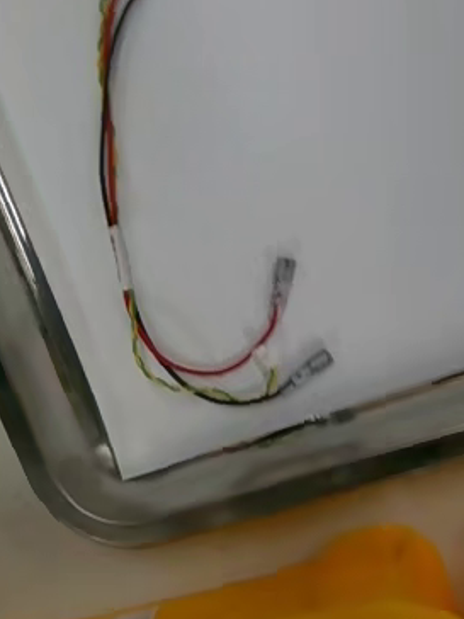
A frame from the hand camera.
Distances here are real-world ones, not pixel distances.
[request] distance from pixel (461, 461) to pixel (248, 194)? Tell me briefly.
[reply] Estimated: 5.0 inches.
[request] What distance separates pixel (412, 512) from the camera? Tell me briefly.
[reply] About 9.9 inches.
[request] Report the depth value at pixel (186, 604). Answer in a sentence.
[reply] I'd estimate 10.2 inches.
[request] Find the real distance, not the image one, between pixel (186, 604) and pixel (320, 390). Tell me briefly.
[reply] roughly 4.1 inches
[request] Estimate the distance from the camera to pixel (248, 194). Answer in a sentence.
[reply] I'd say 9.7 inches.
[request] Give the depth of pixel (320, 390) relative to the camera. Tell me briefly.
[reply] Somewhere near 9.8 inches.
